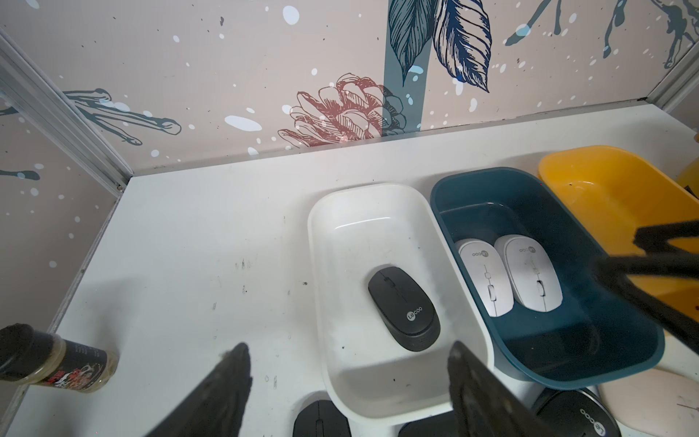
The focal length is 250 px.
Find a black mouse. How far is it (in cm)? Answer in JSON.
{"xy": [406, 308], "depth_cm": 28.3}
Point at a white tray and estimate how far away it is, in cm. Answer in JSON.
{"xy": [372, 226], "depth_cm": 38.4}
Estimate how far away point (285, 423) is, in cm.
25.4
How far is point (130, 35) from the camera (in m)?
0.356
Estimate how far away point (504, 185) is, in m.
0.373
